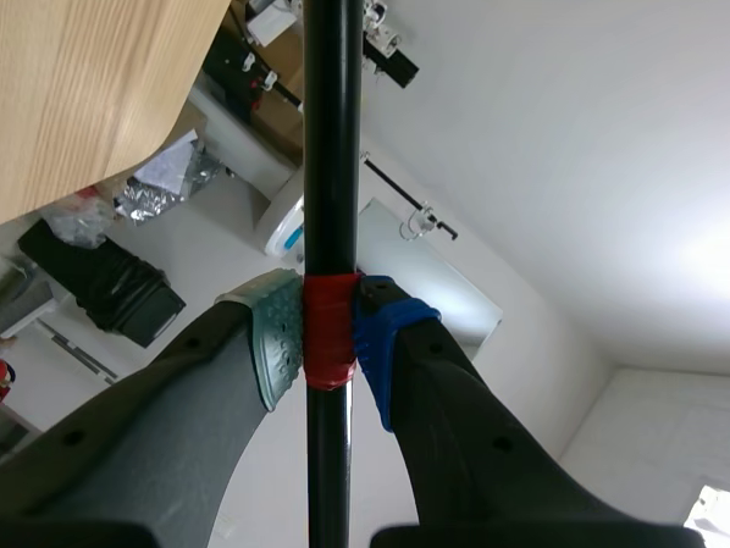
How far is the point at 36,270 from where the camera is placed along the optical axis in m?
1.99

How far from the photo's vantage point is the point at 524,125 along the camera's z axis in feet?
5.26

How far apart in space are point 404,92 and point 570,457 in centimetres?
192.1

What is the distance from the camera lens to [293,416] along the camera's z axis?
229.6cm

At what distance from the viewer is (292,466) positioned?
7.439ft

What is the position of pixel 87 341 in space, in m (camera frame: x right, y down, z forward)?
(-1.312, 0.318, 2.258)

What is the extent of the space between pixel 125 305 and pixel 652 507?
219.4 cm

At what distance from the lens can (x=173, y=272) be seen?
7.429 feet

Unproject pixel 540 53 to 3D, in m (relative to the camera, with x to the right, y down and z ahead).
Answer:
(0.493, -0.622, 1.325)

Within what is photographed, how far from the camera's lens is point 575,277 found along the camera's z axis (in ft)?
7.07

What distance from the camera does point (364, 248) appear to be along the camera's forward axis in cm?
248.6

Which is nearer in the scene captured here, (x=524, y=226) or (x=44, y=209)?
(x=44, y=209)

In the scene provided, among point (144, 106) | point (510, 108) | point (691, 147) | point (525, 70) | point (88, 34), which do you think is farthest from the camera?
point (510, 108)

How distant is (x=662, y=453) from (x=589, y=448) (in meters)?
0.41

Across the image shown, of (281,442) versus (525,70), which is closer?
(525,70)

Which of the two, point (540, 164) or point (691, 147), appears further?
point (540, 164)

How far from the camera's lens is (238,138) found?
2073 mm

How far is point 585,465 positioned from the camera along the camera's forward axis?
223.5 centimetres

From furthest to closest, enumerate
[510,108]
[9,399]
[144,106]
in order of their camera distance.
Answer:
1. [9,399]
2. [510,108]
3. [144,106]

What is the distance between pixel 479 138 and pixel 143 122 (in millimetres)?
1600

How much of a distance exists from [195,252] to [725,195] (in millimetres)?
2071

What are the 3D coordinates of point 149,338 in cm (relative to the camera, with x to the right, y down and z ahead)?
(-92.3, 27.8, 205.4)

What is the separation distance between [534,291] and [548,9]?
5.254ft
